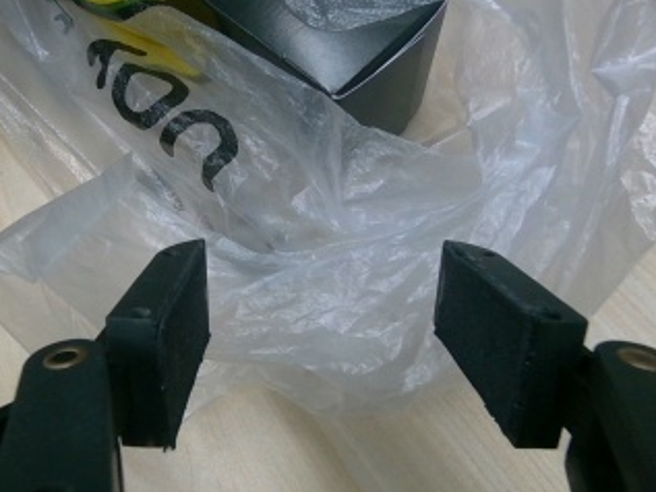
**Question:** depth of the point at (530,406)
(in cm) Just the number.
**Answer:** 7.4

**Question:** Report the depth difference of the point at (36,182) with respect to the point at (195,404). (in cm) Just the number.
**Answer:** 2.7

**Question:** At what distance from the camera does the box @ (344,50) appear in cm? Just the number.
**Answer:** 12.9

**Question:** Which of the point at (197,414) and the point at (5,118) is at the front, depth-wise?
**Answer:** point at (197,414)

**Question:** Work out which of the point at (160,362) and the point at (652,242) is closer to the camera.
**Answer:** point at (160,362)

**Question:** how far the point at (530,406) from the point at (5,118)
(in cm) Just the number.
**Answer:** 22.8

